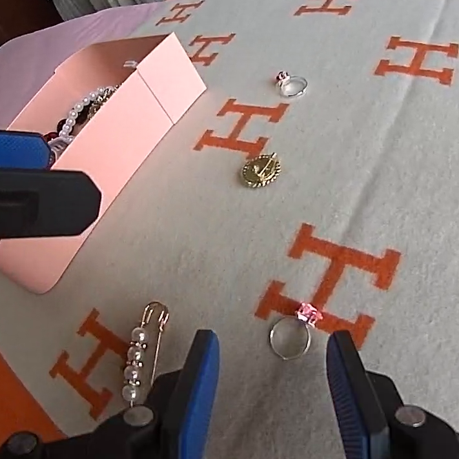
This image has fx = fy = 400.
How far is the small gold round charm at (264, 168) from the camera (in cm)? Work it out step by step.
True span ≈ 2.0 cm
Edges: (242, 180), (280, 161)
Apparent span = √((280 - 242)² + (180 - 161)²) = 42 px
Distance = focal length × true span / apparent span = 400 × 2.0 / 42 = 19.0 cm
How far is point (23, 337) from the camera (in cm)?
19.5
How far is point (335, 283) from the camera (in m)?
0.151
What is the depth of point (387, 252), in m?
0.150
